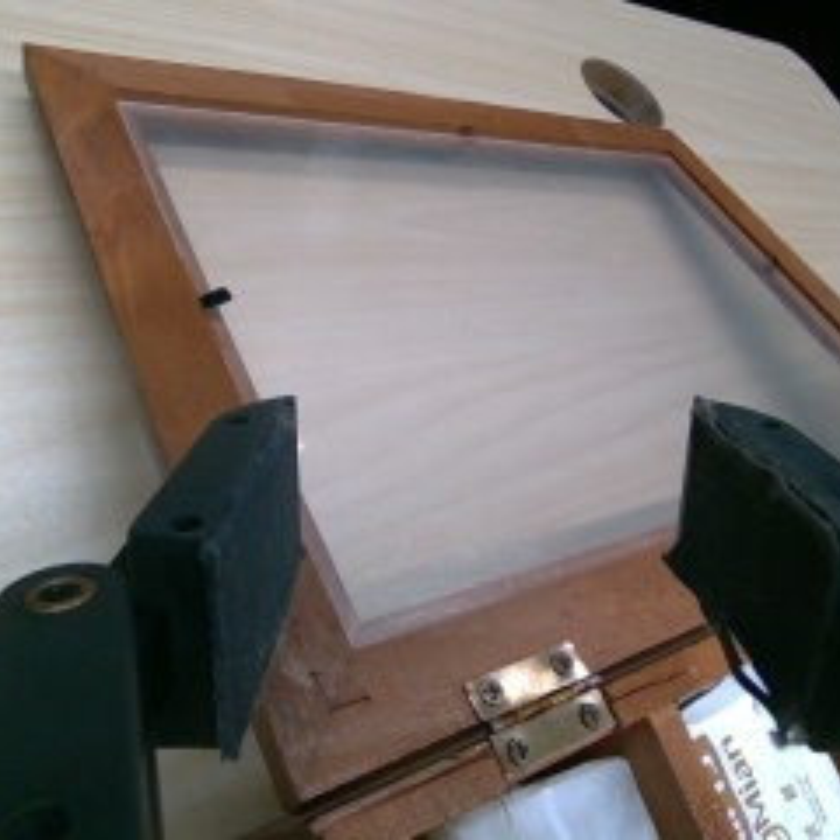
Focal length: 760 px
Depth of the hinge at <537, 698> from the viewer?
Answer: Roughly 12.5 cm.
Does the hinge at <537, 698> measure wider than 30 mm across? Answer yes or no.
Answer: No.
